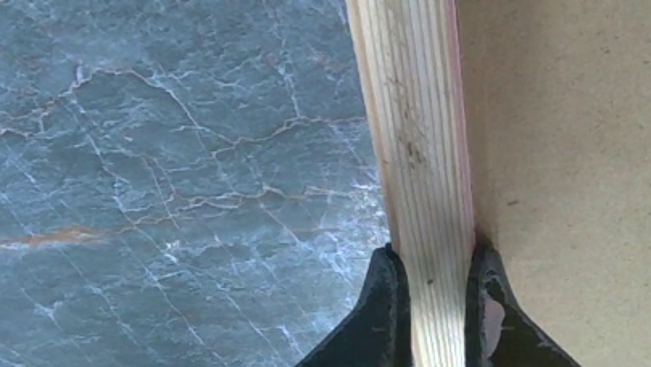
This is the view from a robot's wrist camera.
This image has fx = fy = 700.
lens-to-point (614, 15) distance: 116mm
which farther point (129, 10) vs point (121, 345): point (121, 345)
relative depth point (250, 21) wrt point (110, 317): -73mm
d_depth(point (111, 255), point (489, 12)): 68mm
